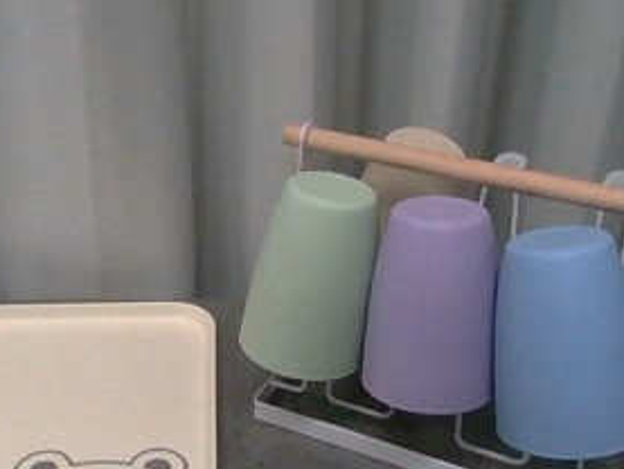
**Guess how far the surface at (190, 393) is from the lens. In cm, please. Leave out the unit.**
60.6

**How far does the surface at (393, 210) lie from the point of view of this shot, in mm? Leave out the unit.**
503

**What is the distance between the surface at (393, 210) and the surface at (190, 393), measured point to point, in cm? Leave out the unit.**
20.4

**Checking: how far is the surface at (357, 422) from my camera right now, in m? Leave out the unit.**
0.574

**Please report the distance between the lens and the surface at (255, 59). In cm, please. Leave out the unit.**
65.8

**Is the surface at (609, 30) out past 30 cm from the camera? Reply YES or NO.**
YES

